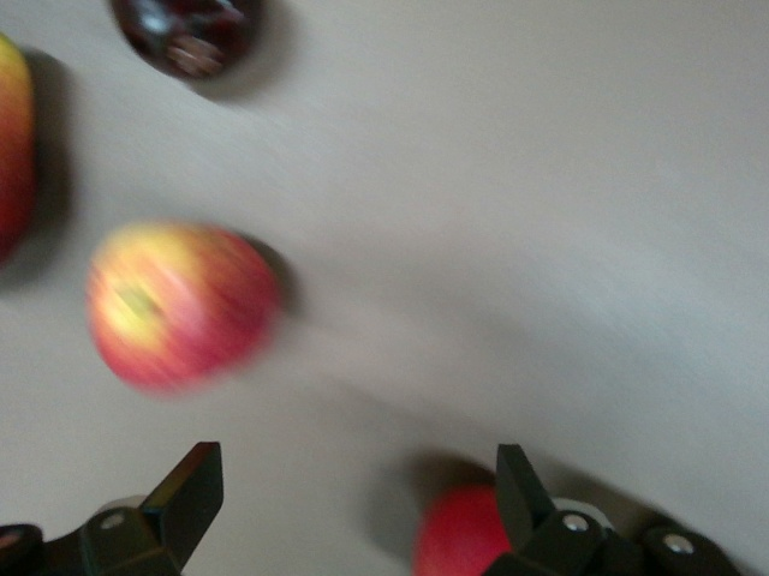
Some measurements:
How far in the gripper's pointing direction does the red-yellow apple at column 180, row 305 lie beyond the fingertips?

About 0.9 inches.

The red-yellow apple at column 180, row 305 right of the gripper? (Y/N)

N.

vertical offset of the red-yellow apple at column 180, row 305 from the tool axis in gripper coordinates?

Up: 2.2 inches.

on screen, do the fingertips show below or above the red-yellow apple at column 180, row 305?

Below.

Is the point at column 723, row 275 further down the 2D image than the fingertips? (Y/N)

N.

